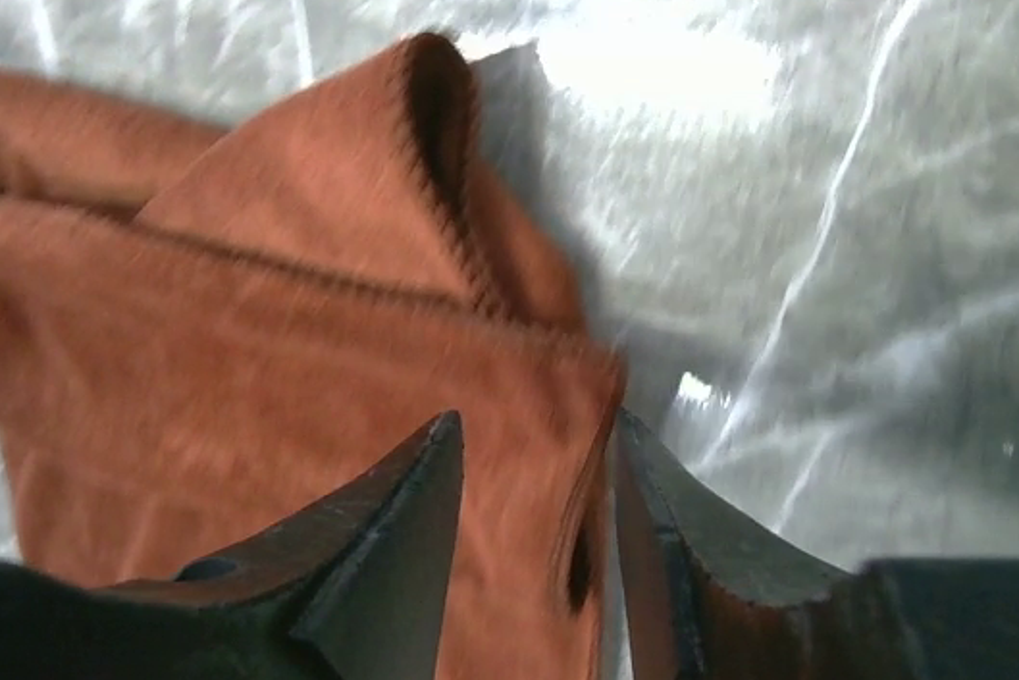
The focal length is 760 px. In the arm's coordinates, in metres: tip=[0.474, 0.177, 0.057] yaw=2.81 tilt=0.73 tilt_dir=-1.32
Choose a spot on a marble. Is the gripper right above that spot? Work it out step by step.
Marble: pixel (831, 130)
Where the gripper would land: (588, 392)
Offset right in the image ≈ 0.045 m
Offset up in the image ≈ 0.057 m
Image right, in the arm's axes = (cos(yaw), sin(yaw)) = (cos(2.81), sin(2.81)) = (-0.946, 0.326)
Image up, in the arm's axes = (-sin(yaw), cos(yaw)) = (-0.326, -0.946)
Move = offset right · image right + offset up · image up = 0.045 · (-0.946, 0.326) + 0.057 · (-0.326, -0.946) = (-0.061, -0.039) m
Target = tip + move = (0.474, 0.177) + (-0.061, -0.039) = (0.413, 0.138) m
Distance to move = √((-0.061)² + (-0.039)²) = 0.072 m
Lined up (within 0.02 m)? 0.072 ≥ 0.02, so no
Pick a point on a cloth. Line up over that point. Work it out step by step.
Cloth: pixel (197, 320)
Where the gripper would land: (588, 392)
Offset right in the image ≈ -0.115 m
Offset up in the image ≈ 0.006 m
Image right, in the arm's axes = (cos(yaw), sin(yaw)) = (cos(2.81), sin(2.81)) = (-0.946, 0.326)
Image up, in the arm's axes = (-sin(yaw), cos(yaw)) = (-0.326, -0.946)
Move = offset right · image right + offset up · image up = -0.115 · (-0.946, 0.326) + 0.006 · (-0.326, -0.946) = (0.107, -0.043) m
Target = tip + move = (0.474, 0.177) + (0.107, -0.043) = (0.581, 0.134) m
Distance to move = √(0.107² + (-0.043)²) = 0.115 m
Already lined up (within 0.02 m)? 0.115 ≥ 0.02, so no
